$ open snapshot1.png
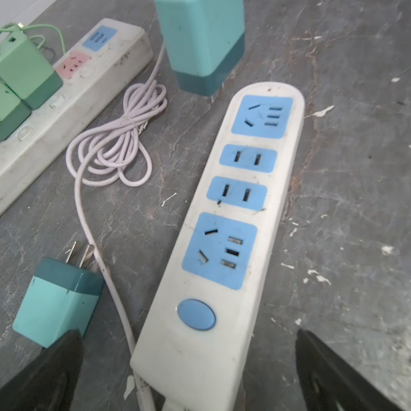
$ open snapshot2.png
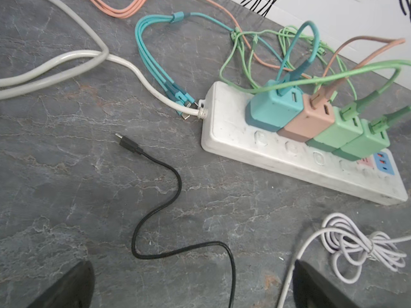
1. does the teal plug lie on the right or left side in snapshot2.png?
Right.
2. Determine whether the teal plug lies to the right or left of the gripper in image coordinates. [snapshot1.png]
Left.
